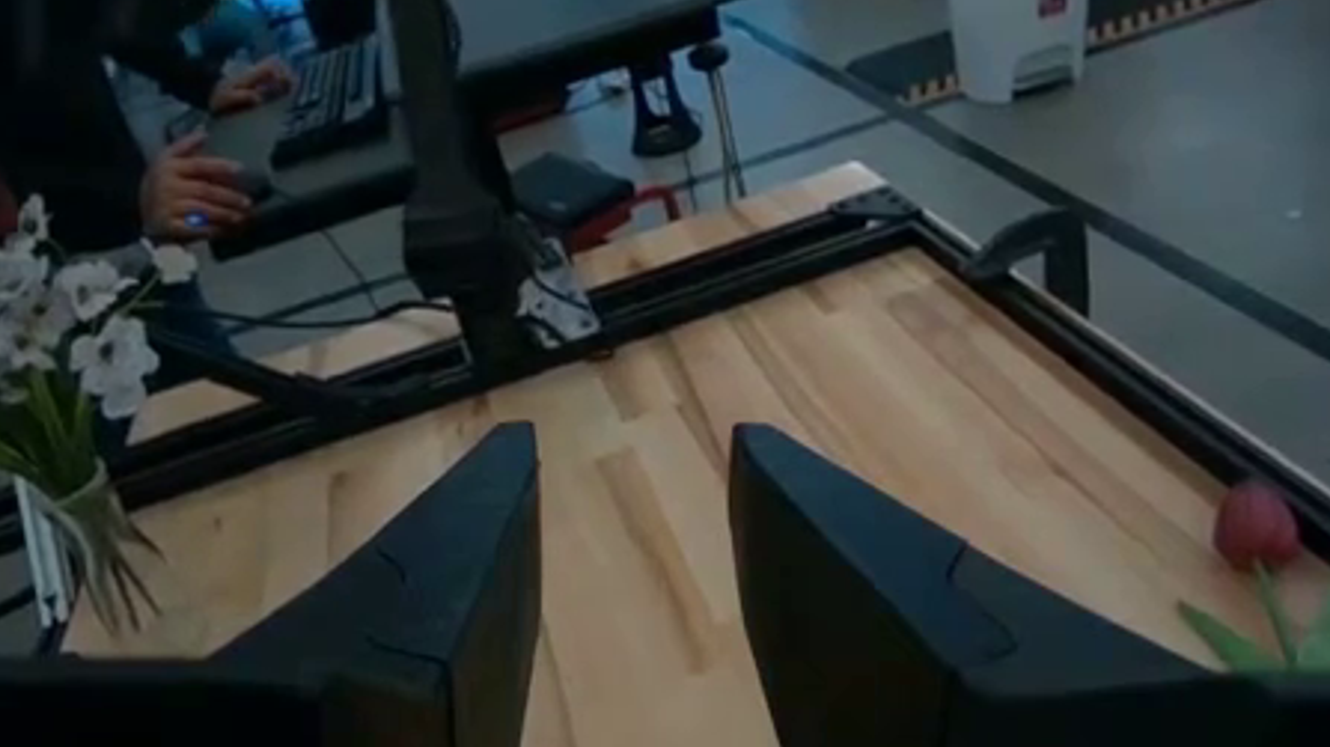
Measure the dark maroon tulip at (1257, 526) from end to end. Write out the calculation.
Actual size: about 4.0 cm
Edges: (1257, 483), (1257, 563)
Size in the image = 563 - 483 = 80 px
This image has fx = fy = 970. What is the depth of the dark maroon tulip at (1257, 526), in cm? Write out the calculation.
Distance from the camera = focal length * actual size / size in the image = 970 * 4.0 / 80 = 48.5 cm
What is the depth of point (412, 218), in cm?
75.2
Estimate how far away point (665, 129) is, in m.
3.302
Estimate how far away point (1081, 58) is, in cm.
293.2
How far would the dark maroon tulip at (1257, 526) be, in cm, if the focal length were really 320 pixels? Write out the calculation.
Distance from the camera = focal length * actual size / size in the image = 320 * 4.0 / 80 = 16.0 cm
